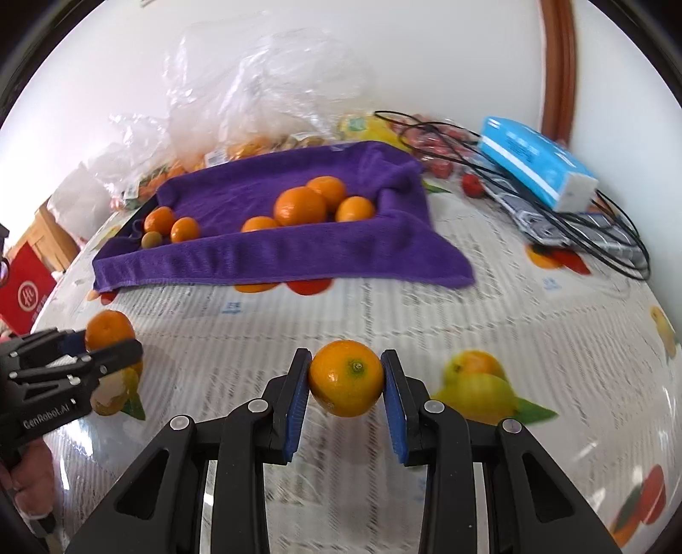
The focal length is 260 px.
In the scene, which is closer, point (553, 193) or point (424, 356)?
point (424, 356)

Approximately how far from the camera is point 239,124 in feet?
1.075

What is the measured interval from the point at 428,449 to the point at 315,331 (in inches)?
4.22

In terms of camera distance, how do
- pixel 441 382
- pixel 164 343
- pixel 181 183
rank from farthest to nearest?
pixel 181 183 → pixel 164 343 → pixel 441 382

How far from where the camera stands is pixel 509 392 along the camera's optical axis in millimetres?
116

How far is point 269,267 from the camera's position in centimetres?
18.4

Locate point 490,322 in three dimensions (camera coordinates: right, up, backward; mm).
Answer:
(92, -21, -150)

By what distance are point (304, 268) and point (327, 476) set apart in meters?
0.133

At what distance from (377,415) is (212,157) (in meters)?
0.461

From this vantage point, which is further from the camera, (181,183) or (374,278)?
(181,183)

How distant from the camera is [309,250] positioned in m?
0.177

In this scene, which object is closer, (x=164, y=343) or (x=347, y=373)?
(x=347, y=373)

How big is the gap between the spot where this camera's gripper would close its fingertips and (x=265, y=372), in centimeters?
5.1

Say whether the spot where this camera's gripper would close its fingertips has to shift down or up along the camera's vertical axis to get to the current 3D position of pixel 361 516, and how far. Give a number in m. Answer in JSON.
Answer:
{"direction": "down", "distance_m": 0.061}

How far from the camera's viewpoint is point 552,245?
0.177 meters

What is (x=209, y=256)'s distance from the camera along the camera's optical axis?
18.1cm

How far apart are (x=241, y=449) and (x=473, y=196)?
11.98 inches

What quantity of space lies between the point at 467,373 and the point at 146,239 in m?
0.322

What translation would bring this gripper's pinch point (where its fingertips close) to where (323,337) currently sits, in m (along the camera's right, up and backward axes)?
(-0.014, 0.008, -0.028)

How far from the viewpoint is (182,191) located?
0.330 m

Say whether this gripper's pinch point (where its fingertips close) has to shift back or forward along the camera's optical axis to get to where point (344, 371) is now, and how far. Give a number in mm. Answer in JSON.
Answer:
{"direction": "back", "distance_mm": 33}

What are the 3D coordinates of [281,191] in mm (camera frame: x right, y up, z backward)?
(-77, 118, -293)

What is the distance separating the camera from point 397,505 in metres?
0.085

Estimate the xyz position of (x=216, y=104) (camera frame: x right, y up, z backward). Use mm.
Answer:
(-191, 274, -282)

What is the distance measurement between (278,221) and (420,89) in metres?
0.406

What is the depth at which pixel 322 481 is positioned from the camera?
0.097 metres

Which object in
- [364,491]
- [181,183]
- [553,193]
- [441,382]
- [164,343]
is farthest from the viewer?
[181,183]
